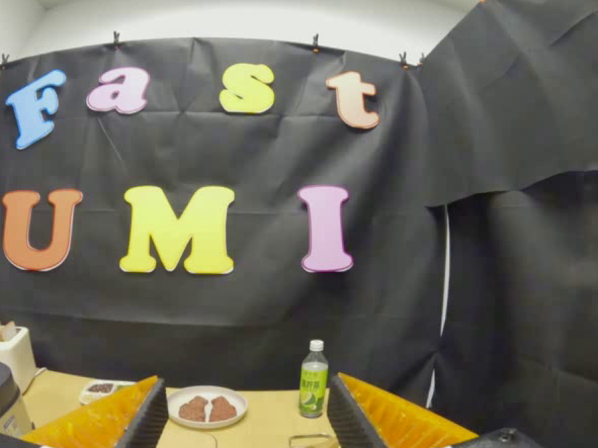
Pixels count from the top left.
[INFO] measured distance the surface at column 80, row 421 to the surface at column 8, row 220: 43.9 inches
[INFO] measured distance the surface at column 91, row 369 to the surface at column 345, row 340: 33.6 inches
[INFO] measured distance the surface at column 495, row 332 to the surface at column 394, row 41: 54.4 inches
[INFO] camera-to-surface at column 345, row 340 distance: 39.5 inches
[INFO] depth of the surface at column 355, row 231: 41.4 inches
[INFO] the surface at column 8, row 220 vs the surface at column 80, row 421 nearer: the surface at column 80, row 421
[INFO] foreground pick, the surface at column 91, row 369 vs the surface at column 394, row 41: the surface at column 91, row 369
